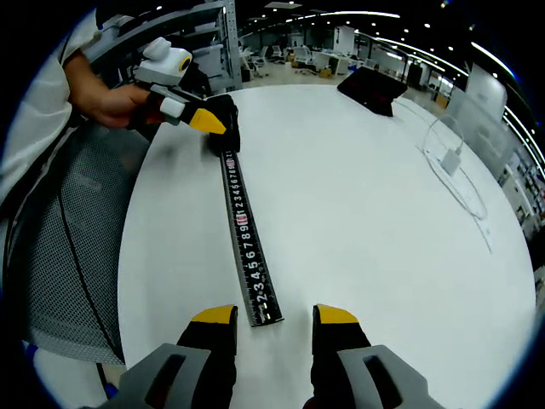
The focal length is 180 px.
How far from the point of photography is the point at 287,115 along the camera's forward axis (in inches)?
13.27

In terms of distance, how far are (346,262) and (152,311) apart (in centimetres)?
20.5

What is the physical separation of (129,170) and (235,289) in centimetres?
30.2

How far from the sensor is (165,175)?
0.242 m

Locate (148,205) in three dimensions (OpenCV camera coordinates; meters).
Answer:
(-0.178, -0.017, 0.209)

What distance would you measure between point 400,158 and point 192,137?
1.313ft

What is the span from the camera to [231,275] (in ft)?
0.528

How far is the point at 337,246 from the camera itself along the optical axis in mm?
176

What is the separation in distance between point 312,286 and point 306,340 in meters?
0.051

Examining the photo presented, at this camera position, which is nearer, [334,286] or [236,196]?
[334,286]

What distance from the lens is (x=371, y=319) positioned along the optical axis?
133 mm

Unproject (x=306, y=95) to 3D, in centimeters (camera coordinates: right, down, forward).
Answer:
(9.2, -35.1, 42.5)

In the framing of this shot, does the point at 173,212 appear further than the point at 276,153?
No

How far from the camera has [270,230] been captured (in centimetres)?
18.8

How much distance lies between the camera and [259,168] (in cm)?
24.0

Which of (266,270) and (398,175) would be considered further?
(398,175)

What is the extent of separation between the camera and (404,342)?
4.46 inches
